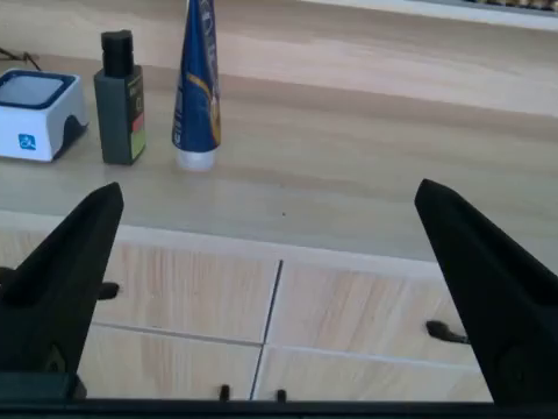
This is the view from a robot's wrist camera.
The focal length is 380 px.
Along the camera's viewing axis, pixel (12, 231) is 32.2 cm out.
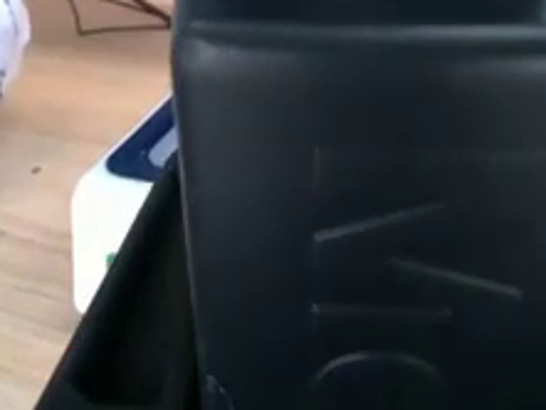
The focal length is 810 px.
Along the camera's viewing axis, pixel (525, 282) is 6.5 cm out.
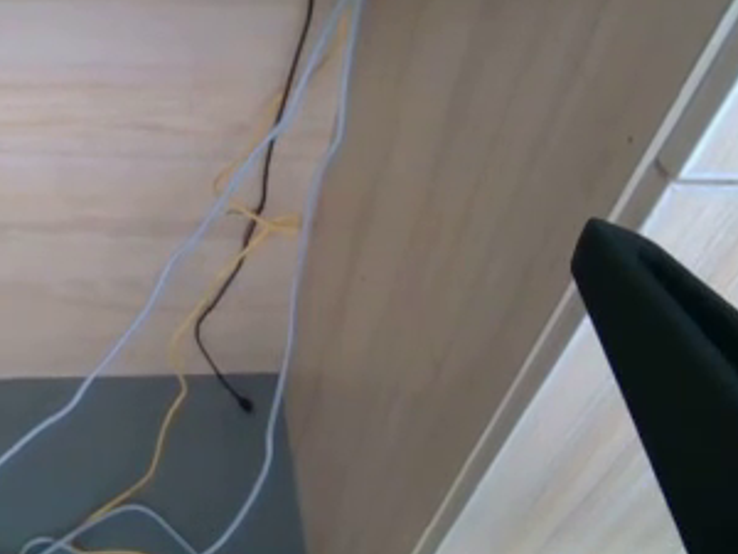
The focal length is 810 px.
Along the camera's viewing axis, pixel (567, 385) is 48.9 cm out.
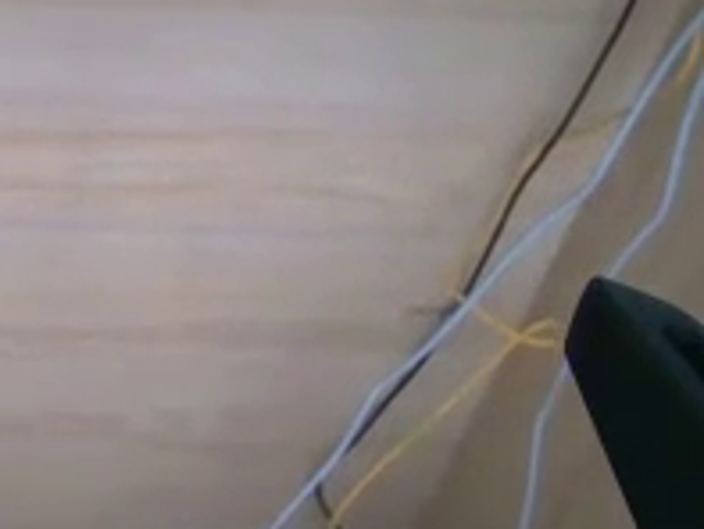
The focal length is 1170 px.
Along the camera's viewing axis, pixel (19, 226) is 82.5 cm out.
